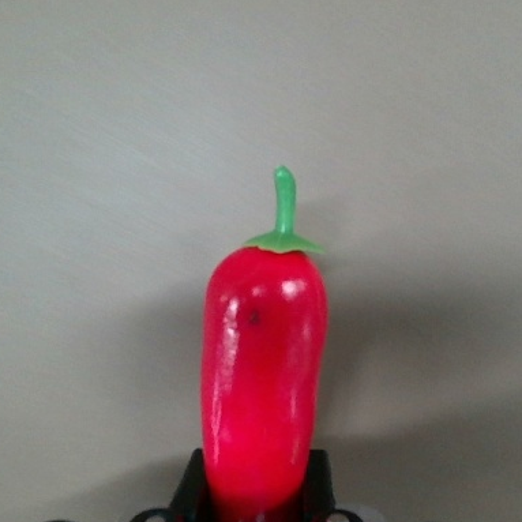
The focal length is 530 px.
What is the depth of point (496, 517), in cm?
17.4
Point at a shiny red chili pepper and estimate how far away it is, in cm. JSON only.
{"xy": [265, 316], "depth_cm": 12.7}
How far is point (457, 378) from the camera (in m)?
0.172
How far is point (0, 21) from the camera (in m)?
0.160
